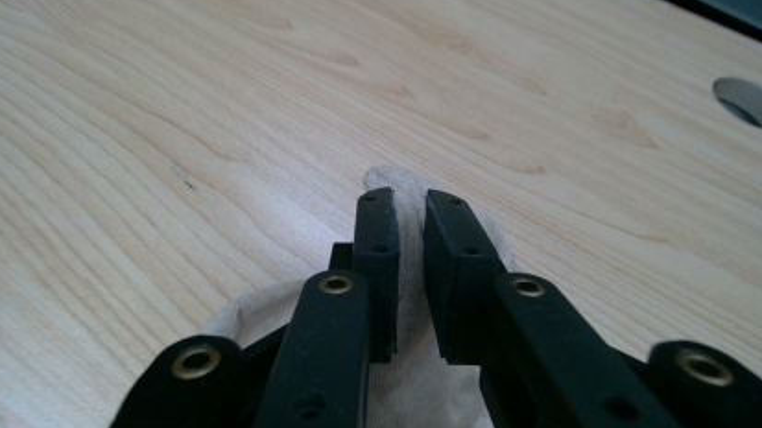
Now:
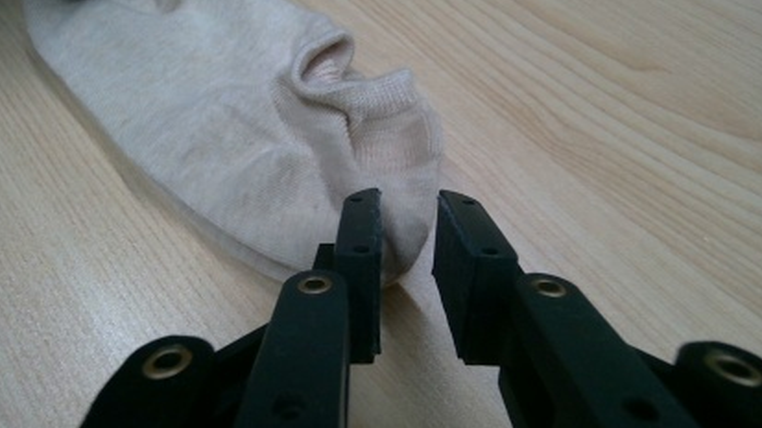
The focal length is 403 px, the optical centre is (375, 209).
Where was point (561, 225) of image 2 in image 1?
out of view
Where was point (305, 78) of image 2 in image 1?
out of view
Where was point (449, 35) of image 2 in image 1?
hidden
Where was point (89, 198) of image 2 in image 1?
out of view
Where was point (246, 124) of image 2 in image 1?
out of view
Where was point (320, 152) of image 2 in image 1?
out of view
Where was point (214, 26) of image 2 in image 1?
out of view
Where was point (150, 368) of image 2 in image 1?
on the gripper
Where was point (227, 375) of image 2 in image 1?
on the gripper
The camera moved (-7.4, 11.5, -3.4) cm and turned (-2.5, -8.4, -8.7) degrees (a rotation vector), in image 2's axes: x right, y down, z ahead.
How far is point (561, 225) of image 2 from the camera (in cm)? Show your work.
In image 1: out of view, so can't triangulate
Depth by eye ≈ 13.7 cm
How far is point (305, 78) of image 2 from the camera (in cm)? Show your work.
In image 1: out of view, so can't triangulate
Depth by eye ≈ 13.2 cm
